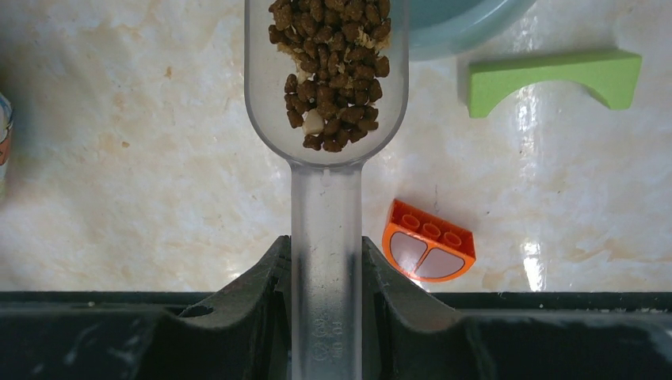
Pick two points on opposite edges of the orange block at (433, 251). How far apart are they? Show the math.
True span ≈ 6.3 cm
Edges: (385, 230), (470, 267)
Span in pixels = √((470 - 385)² + (267 - 230)²) = 93 px
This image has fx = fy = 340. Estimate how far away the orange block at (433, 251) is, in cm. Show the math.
Distance from the camera = focal length · true span / span in pixels = 340 · 6.3 / 93 = 23.0 cm
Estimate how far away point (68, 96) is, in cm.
28.6
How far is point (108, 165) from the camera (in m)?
0.314
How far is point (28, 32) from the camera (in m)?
0.264
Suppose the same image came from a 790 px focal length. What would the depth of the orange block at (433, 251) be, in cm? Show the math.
Distance from the camera = focal length · true span / span in pixels = 790 · 6.3 / 93 = 53.5 cm
